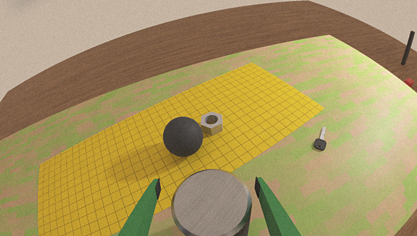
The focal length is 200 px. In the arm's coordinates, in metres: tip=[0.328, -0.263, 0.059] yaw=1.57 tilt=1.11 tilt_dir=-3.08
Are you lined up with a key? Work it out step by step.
Key: pixel (320, 141)
Going straight down, the gripper lands at: (217, 214)
Error right in the picture ≈ 0.189 m
Error up in the picture ≈ 0.104 m
Picture right, in the arm's axes = (cos(yaw), sin(yaw)) = (cos(1.57), sin(1.57)) = (0.001, 1.000)
Picture up, in the arm's axes = (-sin(yaw), cos(yaw)) = (-1.000, 0.001)
Move = error right * picture right + error up * picture up = 0.189 * (0.001, 1.000) + 0.104 * (-1.000, 0.001) = (-0.104, 0.189) m
New position = tip + move = (0.328, -0.263) + (-0.104, 0.189) = (0.224, -0.074) m
Length of the move = sqrt((-0.104)^2 + 0.189^2) = 0.216 m
Lined up (within 0.02 m)? 0.216 >= 0.02, so no
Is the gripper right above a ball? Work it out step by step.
Ball: pixel (183, 136)
Going straight down, the gripper lands at: (217, 214)
Error right in the picture ≈ -0.041 m
Error up in the picture ≈ 0.103 m
Picture right, in the arm's axes = (cos(yaw), sin(yaw)) = (cos(1.57), sin(1.57)) = (0.001, 1.000)
Picture up, in the arm's axes = (-sin(yaw), cos(yaw)) = (-1.000, 0.001)
Move = error right * picture right + error up * picture up = -0.041 * (0.001, 1.000) + 0.103 * (-1.000, 0.001) = (-0.103, -0.041) m
New position = tip + move = (0.328, -0.263) + (-0.103, -0.041) = (0.225, -0.304) m
Length of the move = sqrt((-0.103)^2 + (-0.041)^2) = 0.111 m
Lined up (within 0.02 m)? 0.111 >= 0.02, so no
